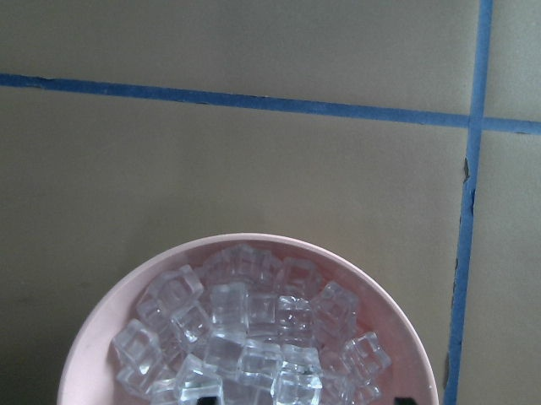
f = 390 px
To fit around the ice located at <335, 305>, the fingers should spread 2.7 cm.
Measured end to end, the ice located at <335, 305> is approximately 4.0 cm.
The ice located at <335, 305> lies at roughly 25.0 cm from the camera.
